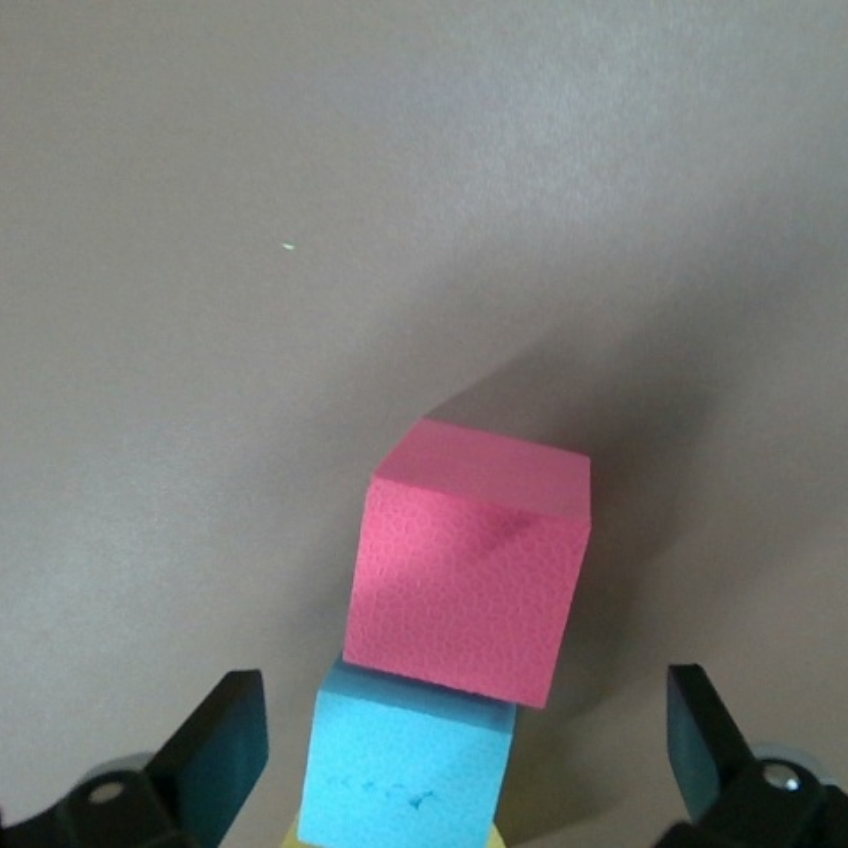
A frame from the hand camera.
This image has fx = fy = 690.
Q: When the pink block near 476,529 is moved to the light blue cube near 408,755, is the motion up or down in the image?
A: down
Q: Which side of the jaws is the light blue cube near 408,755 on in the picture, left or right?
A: left
